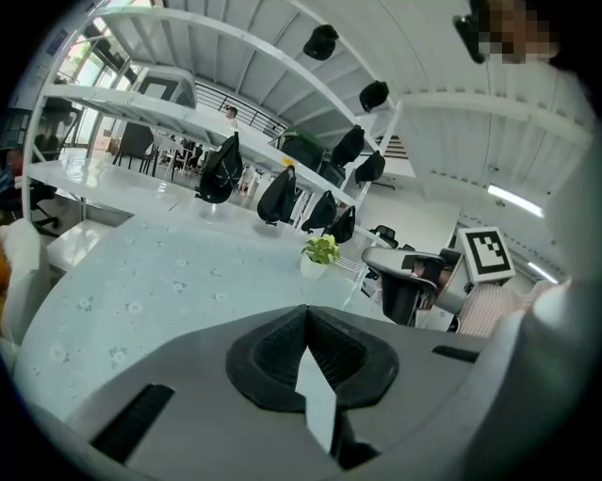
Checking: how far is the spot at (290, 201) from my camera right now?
0.627 metres
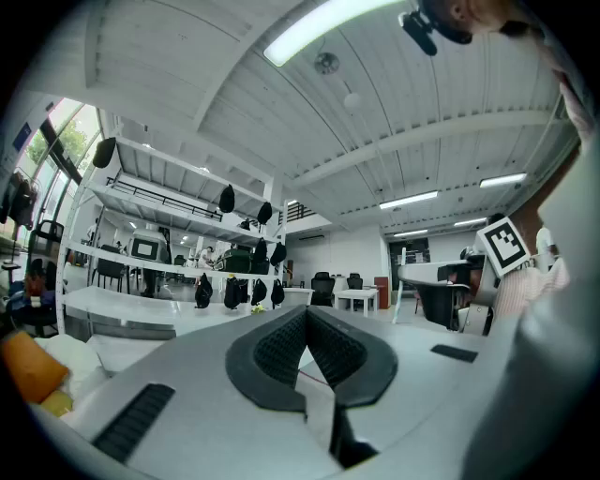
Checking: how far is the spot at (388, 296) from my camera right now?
3.855 metres
